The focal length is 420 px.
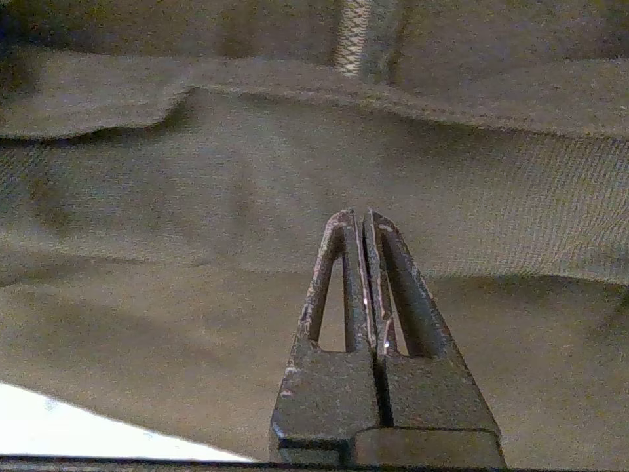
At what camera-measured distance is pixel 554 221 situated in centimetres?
13.8

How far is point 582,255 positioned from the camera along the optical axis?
141 mm

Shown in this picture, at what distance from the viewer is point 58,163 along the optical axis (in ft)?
0.525

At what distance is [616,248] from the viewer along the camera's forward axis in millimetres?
139

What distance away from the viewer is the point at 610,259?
140 mm

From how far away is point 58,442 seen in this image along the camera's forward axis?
0.789 feet

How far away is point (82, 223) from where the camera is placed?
0.530ft

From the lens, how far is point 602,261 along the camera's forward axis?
0.141 m
